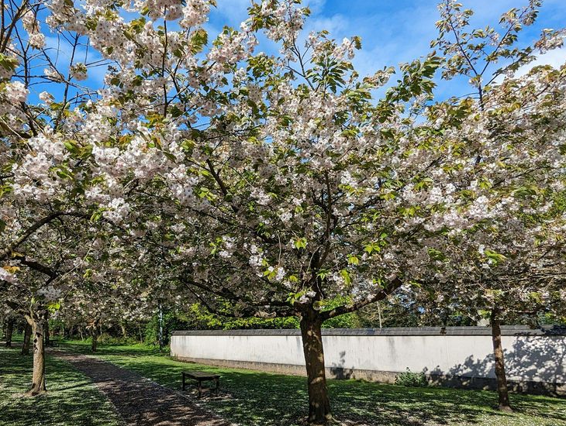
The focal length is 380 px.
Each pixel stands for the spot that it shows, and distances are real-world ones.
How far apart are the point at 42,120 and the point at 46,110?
0.75 ft

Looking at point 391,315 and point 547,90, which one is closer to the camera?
point 547,90

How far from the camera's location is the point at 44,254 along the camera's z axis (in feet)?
30.3

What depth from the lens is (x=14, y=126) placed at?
15.9 ft

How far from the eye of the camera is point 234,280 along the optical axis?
31.8 ft

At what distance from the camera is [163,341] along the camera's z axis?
3862 centimetres

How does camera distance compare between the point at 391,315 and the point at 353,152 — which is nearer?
the point at 353,152

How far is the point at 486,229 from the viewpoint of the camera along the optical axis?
26.8ft

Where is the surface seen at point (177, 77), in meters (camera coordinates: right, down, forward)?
(-1.74, -2.16, 6.14)

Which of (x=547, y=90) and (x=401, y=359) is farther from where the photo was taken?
(x=401, y=359)

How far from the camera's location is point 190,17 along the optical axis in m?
5.69

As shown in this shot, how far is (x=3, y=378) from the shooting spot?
16687 millimetres

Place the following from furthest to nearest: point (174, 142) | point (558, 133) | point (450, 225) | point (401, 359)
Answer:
point (401, 359), point (558, 133), point (450, 225), point (174, 142)

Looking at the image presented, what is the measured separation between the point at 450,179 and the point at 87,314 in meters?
14.8

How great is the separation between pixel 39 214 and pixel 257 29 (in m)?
5.54

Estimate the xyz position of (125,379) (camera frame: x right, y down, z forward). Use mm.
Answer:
(-8577, 9012, 18380)

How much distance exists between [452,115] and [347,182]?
2457 millimetres

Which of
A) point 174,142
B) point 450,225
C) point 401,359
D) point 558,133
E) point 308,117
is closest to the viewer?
point 174,142

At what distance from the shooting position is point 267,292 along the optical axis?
1027 centimetres

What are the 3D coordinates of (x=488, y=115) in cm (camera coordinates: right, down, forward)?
(393, -186, 866)

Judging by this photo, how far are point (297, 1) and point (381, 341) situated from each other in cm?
1799

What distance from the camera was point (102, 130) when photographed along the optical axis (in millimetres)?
5052

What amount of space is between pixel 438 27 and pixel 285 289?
706cm
